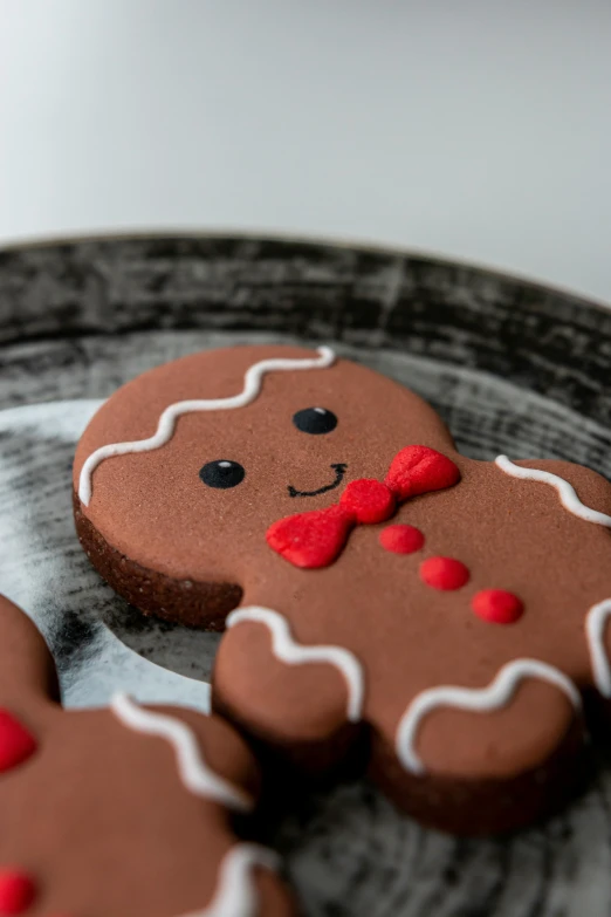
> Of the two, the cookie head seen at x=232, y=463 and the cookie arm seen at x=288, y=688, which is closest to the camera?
The cookie arm.
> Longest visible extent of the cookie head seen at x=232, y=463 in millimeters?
Approximately 39 millimeters.
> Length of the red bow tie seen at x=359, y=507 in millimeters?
Approximately 20 millimeters.
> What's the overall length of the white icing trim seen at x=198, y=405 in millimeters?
Approximately 33 millimeters.
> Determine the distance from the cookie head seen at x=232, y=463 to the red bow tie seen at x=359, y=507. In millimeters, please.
Approximately 16 millimeters.
